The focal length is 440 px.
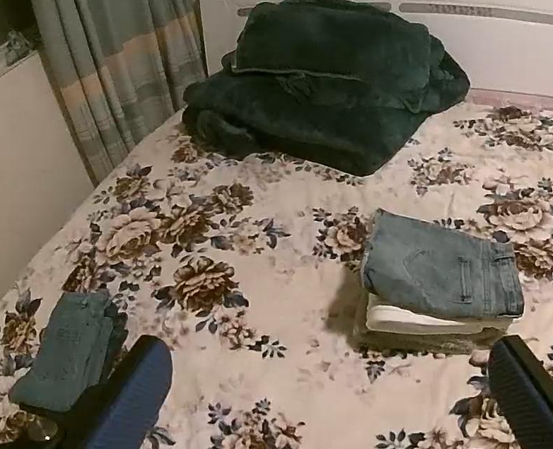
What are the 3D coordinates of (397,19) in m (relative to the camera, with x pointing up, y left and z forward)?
(0.782, -0.443, 1.469)

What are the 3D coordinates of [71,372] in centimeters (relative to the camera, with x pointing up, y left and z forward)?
(-30.8, 43.8, 80.2)

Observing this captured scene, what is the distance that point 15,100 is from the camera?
4.175 ft

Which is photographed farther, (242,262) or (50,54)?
(50,54)

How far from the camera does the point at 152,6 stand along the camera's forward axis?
167.1 centimetres

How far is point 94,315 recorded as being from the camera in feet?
2.944

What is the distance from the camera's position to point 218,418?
2.470 ft

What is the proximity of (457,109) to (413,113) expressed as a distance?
0.707 ft

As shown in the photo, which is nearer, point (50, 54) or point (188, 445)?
point (188, 445)

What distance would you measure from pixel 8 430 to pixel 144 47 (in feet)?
5.049

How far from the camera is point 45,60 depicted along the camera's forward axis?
4.418ft

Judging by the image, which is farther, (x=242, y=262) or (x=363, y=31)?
(x=363, y=31)

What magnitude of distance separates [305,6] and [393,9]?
37.5 centimetres

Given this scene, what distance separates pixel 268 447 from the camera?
2.282ft

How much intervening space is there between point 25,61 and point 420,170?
1.388 metres

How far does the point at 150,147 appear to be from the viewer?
60.34 inches

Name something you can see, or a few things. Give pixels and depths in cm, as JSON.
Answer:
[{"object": "floral sheet", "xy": [254, 445], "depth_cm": 70.2}]

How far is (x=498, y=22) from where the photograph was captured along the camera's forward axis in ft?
4.591
